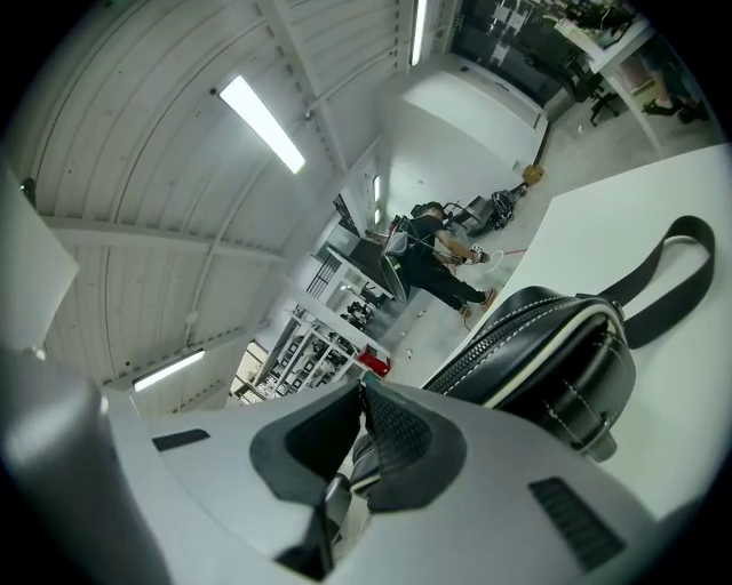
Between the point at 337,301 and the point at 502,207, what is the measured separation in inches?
146.29

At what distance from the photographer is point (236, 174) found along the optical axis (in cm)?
125.3

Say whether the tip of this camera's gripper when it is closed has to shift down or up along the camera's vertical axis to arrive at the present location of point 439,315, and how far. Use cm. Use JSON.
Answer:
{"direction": "down", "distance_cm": 21.2}

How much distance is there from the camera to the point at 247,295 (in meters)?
2.738

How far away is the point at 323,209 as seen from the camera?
273.6 cm

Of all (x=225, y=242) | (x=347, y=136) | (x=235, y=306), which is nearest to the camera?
(x=225, y=242)

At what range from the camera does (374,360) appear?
2.575 metres

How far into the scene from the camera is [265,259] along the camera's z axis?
7.893 feet

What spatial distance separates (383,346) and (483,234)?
8.494 feet

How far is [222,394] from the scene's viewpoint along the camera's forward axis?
126.31 inches

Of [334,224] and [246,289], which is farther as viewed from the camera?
[334,224]

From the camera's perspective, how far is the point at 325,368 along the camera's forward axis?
3.043 m

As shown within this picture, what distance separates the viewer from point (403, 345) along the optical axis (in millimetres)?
2752

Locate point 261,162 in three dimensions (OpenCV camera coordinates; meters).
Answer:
(-1.111, -1.431, 1.395)

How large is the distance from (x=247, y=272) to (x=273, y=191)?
1.313m

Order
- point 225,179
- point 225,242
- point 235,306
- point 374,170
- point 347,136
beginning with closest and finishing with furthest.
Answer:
point 225,179, point 225,242, point 347,136, point 235,306, point 374,170

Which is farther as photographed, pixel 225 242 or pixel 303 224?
pixel 303 224

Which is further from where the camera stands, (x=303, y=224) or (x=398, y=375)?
(x=303, y=224)

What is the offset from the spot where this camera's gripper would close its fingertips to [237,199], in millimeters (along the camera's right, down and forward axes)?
(-1354, -1089, 1329)

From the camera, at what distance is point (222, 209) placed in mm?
1388

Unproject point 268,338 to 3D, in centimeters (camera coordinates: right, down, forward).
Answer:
(-265.8, 114.9, 427.4)

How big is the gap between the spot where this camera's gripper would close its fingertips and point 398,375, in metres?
2.411

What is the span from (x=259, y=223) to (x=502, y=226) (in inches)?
131.24

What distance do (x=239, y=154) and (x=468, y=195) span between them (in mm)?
3598

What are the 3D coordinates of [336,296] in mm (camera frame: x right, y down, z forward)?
(-708, -5, 4183)

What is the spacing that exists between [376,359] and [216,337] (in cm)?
286.8

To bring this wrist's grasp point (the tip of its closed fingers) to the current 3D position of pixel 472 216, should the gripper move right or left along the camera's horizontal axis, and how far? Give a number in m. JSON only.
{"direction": "right", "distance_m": 1.647}
